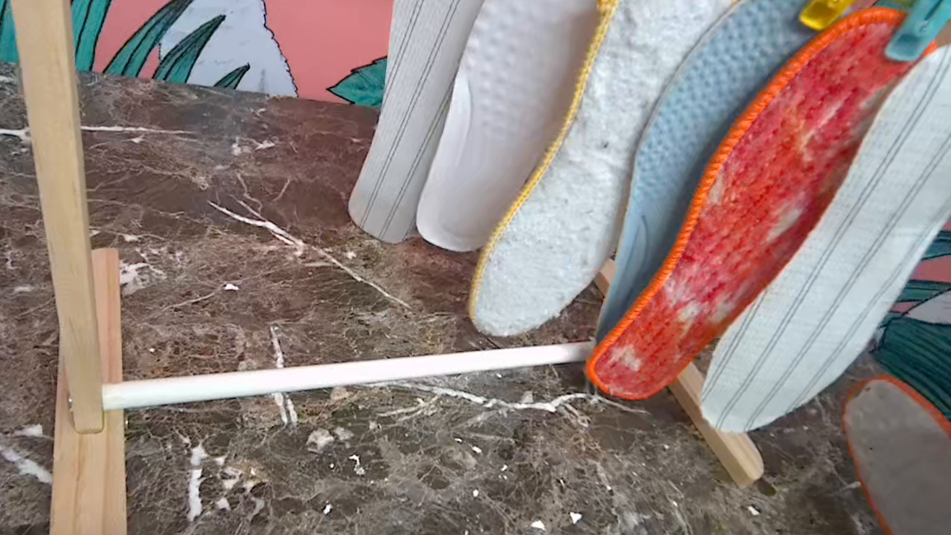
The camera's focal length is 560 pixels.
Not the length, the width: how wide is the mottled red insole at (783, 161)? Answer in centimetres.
5.7
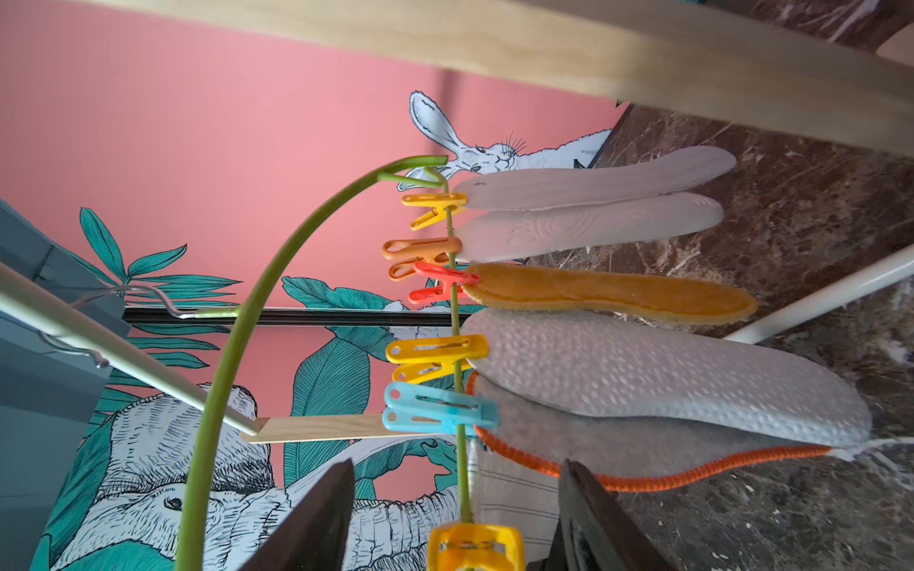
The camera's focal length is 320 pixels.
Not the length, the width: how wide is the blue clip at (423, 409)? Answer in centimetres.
2.2
